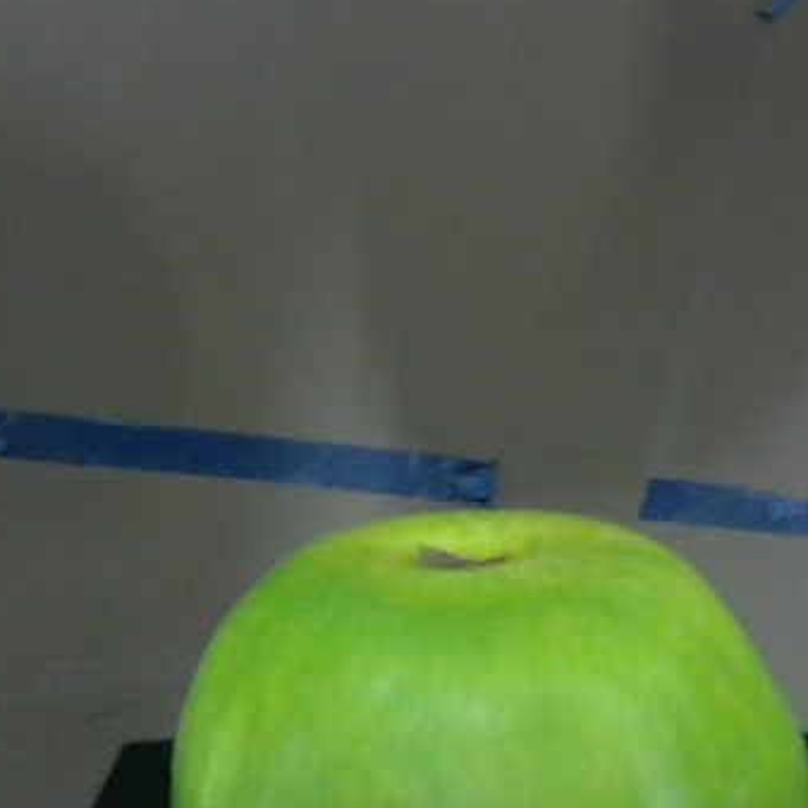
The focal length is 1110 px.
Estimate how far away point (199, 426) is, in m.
0.221
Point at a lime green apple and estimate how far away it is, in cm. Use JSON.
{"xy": [467, 725], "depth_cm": 13.3}
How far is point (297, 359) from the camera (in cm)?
21.9
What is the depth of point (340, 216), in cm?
21.1
